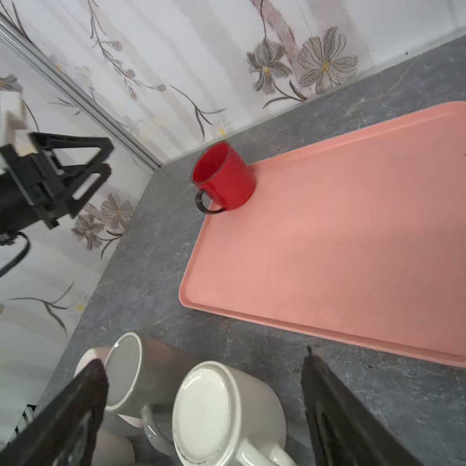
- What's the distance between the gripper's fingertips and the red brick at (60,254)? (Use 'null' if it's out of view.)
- null
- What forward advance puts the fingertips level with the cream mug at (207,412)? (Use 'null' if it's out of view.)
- 7.9 centimetres
